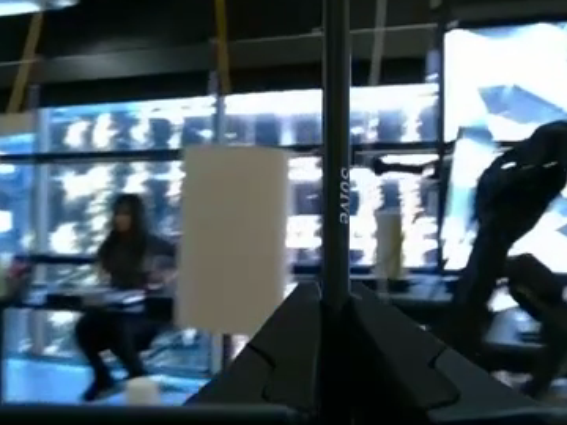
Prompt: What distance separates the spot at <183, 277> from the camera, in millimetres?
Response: 698

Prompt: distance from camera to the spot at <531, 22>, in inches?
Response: 123.7

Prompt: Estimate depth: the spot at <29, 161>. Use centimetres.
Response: 415.2

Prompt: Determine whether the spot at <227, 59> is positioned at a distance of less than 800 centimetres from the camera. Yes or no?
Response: Yes

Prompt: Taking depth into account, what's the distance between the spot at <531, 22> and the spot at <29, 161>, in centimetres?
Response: 383.0

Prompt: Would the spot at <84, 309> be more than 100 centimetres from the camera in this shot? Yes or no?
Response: Yes

